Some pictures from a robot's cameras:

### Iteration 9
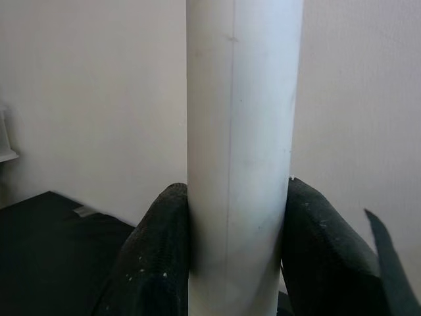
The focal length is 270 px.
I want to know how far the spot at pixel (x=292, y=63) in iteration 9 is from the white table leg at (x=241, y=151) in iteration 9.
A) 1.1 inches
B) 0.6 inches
A

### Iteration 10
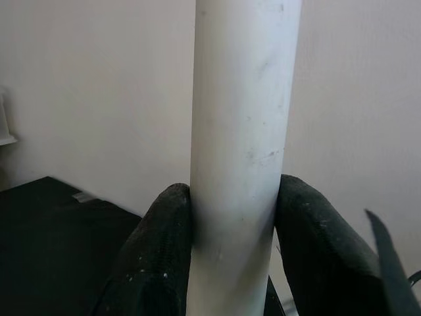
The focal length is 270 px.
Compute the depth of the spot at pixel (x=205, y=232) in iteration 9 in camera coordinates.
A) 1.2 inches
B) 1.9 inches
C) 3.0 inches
C
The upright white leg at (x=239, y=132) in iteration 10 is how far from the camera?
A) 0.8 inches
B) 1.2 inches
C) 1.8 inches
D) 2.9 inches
D
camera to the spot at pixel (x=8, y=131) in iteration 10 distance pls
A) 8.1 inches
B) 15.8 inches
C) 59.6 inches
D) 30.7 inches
D
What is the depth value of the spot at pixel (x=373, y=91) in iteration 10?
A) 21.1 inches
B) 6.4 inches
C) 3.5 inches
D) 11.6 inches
D
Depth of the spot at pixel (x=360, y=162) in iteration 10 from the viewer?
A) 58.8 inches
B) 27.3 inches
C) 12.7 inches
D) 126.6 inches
C
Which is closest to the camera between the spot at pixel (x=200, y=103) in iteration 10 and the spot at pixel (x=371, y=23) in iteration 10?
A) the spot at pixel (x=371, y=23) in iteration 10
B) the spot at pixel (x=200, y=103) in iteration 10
B
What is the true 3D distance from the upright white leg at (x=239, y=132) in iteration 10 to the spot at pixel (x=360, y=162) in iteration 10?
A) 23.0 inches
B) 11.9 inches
B
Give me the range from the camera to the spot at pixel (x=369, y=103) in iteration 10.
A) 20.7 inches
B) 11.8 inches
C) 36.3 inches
B
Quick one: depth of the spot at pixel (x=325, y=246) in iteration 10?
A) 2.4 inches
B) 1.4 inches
A
